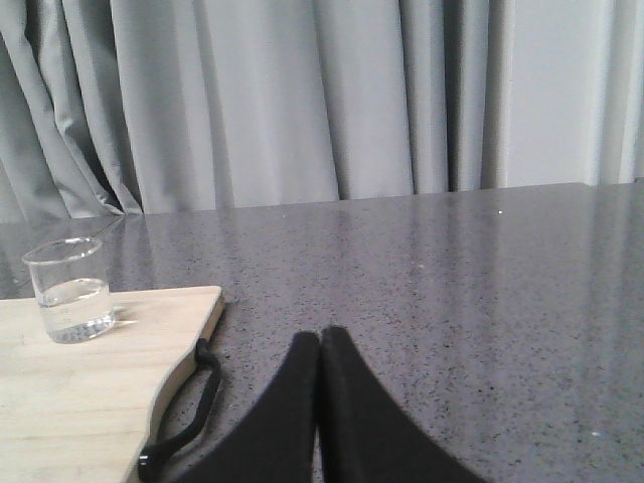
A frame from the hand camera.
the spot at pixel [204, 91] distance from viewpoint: 0.711m.
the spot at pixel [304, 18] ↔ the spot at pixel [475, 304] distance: 0.453m.
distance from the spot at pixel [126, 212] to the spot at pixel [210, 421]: 0.531m.
